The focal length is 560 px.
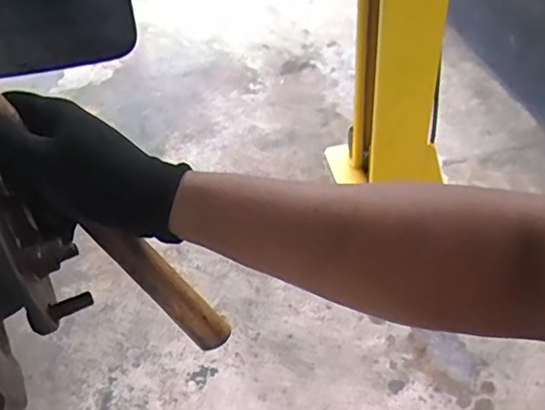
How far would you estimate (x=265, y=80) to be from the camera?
2.778 meters

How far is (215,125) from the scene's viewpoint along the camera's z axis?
96.95 inches

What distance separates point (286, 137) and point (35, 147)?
2.024 m

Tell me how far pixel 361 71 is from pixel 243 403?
122.4cm

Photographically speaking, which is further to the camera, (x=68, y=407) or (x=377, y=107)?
(x=377, y=107)

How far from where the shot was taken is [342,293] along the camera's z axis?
38.0 cm

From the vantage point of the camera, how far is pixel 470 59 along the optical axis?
8.624 ft

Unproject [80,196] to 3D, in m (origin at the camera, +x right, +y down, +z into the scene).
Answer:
(-0.122, -0.005, 0.352)

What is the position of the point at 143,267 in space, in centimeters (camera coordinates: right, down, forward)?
(-9.9, 4.8, 42.3)

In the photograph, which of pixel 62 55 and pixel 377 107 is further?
pixel 377 107

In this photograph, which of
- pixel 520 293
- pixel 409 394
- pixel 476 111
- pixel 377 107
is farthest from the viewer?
pixel 476 111

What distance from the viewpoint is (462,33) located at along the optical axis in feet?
8.531

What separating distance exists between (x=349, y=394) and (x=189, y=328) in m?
1.208

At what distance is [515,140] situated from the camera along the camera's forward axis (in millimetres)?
2211

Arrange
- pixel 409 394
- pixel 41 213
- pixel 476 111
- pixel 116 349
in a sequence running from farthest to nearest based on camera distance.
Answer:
pixel 476 111, pixel 116 349, pixel 409 394, pixel 41 213

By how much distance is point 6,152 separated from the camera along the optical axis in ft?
1.118

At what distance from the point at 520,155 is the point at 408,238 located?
1.974m

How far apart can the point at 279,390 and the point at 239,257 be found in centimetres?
126.3

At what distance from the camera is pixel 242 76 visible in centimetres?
281.4

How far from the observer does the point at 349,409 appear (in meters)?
1.512

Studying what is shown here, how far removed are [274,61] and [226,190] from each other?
264.2 centimetres

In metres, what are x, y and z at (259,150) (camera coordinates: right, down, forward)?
(-0.054, -0.221, 2.291)

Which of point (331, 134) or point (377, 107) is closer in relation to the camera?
point (377, 107)
